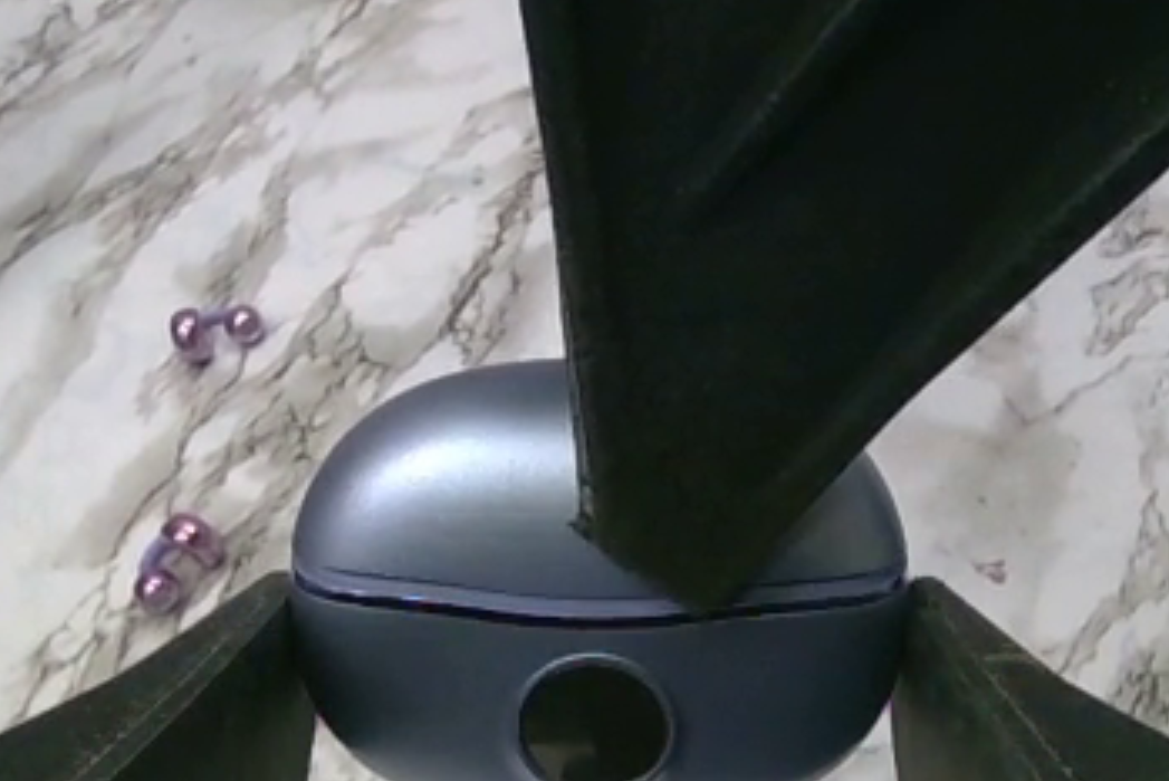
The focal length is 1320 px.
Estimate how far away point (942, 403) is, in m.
0.37
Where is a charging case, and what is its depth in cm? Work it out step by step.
Position in the image: (484, 504)
Opposite edges: (293, 565), (904, 620)
Apparent size = sqrt((904 - 293)^2 + (620 - 565)^2) = 613 px
Physical size: about 6.1 cm
Distance = focal length * physical size / apparent size = 1320 * 6.1 / 613 = 13.1 cm
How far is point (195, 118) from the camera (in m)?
0.54
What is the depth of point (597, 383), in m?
0.11
